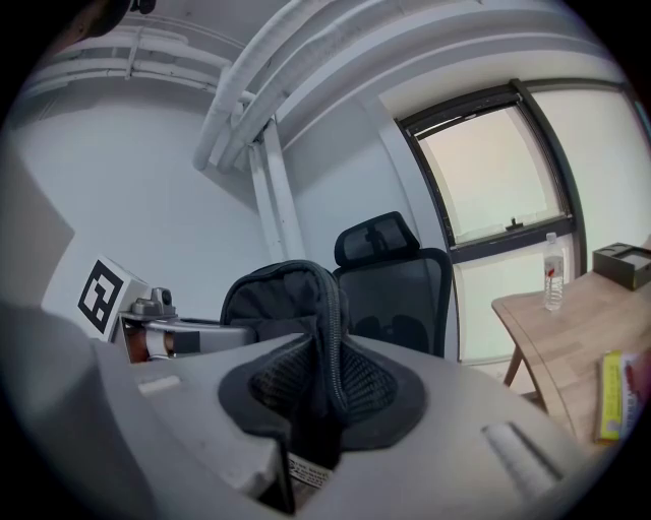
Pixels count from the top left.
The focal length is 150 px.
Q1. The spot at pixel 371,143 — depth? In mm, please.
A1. Close to 644 mm.

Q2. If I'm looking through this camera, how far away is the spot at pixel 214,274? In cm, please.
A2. I'd estimate 87.9 cm.

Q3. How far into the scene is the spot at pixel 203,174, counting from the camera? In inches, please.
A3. Maybe 34.6 in.

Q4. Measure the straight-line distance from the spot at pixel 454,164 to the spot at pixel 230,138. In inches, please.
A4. My estimate is 56.0 in.

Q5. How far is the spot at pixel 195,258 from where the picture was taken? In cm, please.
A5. About 80.4 cm from the camera.

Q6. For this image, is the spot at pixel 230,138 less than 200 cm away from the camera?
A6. Yes

